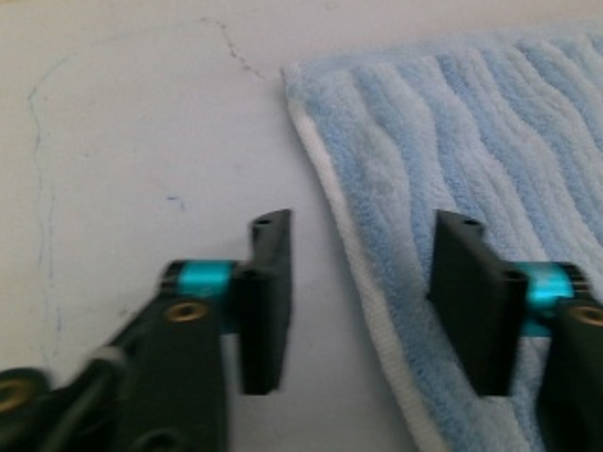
Input: Is there a white hem in view? (Y/N)
Output: Y
